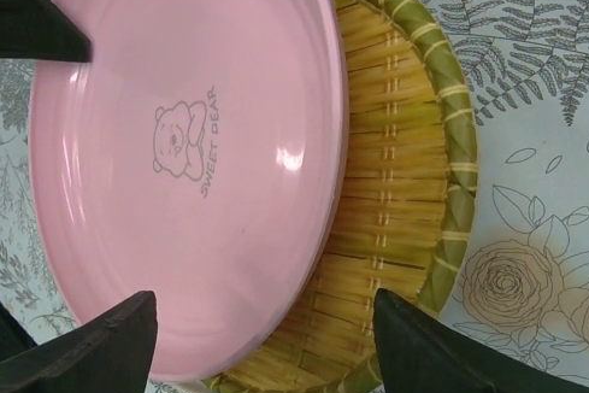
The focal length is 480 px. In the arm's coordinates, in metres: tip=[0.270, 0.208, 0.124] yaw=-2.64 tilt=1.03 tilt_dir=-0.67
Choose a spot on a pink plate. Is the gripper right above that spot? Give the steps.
Pink plate: at (189, 150)
Going straight down, the gripper lands at: (289, 298)
Offset right in the picture: about -0.058 m
Offset up in the picture: about 0.060 m
Picture right, in the arm's axes = (cos(yaw), sin(yaw)) = (cos(-2.64), sin(-2.64)) = (-0.877, -0.481)
Picture up, in the arm's axes = (-sin(yaw), cos(yaw)) = (0.481, -0.877)
Move = offset right * picture right + offset up * picture up = -0.058 * (-0.877, -0.481) + 0.060 * (0.481, -0.877) = (0.080, -0.025) m
Goal = tip + move = (0.270, 0.208) + (0.080, -0.025) = (0.350, 0.183) m
Distance to move = sqrt(0.080^2 + (-0.025)^2) = 0.084 m
Lined up (within 0.02 m)? 0.084 >= 0.02, so no
